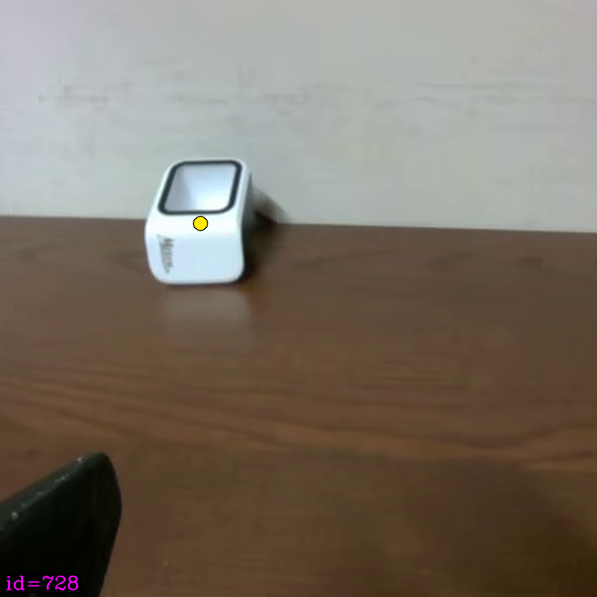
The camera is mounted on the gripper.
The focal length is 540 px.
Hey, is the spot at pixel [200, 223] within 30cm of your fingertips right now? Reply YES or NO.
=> NO
